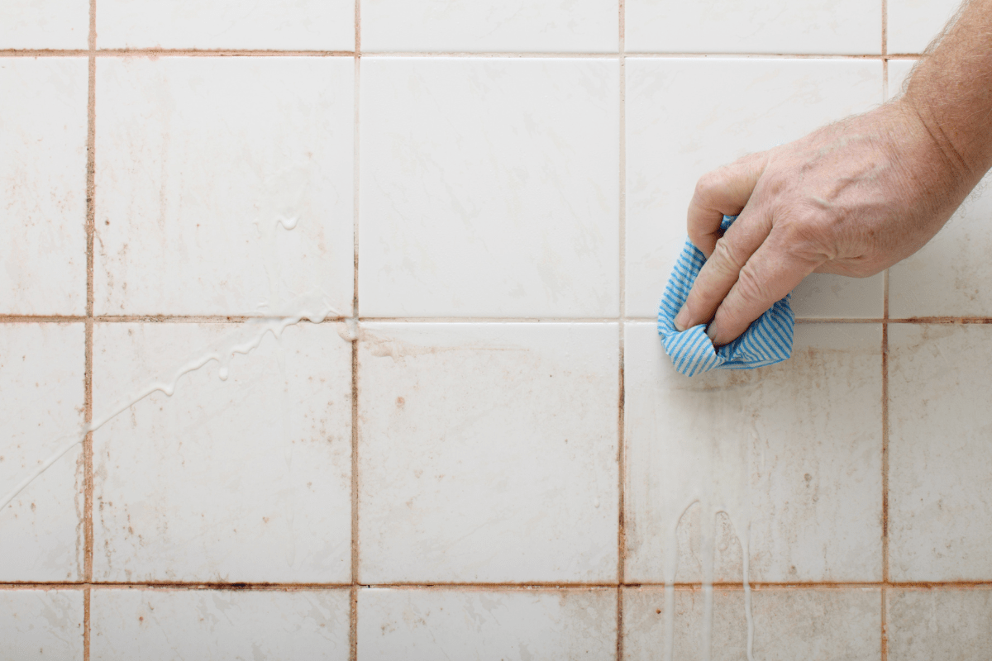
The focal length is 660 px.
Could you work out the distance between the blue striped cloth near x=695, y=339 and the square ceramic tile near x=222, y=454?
0.271m
